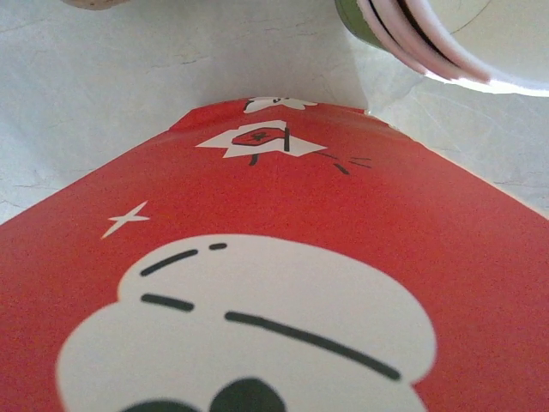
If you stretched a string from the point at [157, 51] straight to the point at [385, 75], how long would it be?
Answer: 0.138 meters.
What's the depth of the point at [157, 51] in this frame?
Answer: 0.200 meters.
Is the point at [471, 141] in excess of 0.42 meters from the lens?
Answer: No.
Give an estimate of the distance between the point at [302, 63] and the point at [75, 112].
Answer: 0.149 meters.
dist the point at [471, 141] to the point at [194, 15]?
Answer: 0.190 meters.
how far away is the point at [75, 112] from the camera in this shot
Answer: 0.217 meters.
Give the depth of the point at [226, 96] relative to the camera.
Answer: 0.211 meters.
